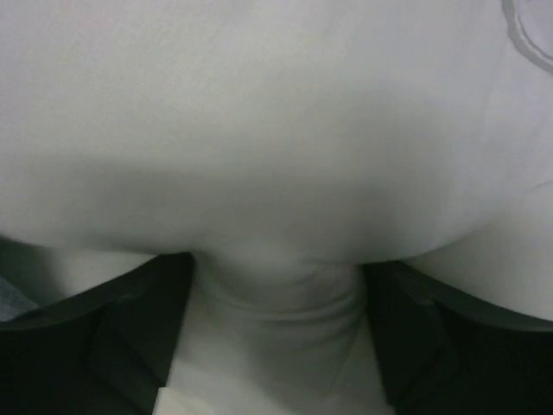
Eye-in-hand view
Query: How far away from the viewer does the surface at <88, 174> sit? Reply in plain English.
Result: The surface at <88, 174> appears at a camera distance of 0.106 metres.
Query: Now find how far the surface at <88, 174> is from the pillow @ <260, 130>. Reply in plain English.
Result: The surface at <88, 174> lies at a distance from the pillow @ <260, 130> of about 0.056 metres.
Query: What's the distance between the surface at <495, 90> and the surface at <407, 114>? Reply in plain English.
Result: The segment joining the surface at <495, 90> and the surface at <407, 114> has a length of 0.026 metres.
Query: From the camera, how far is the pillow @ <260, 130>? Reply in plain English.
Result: In camera coordinates, the pillow @ <260, 130> has a depth of 0.100 metres.
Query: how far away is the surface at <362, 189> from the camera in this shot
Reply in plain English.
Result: The surface at <362, 189> is at a depth of 0.106 metres.
